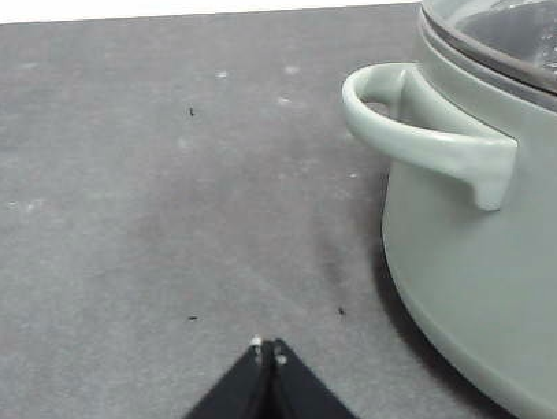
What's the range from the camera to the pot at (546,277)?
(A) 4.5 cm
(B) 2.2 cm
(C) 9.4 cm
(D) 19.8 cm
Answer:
(D)
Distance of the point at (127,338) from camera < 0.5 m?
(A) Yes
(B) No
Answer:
(A)
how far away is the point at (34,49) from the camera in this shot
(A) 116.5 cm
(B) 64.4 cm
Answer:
(B)
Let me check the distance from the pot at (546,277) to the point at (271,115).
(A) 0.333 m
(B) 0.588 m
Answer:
(A)
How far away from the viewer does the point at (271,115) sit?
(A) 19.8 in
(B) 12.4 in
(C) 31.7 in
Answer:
(A)
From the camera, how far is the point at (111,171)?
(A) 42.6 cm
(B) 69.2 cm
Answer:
(A)
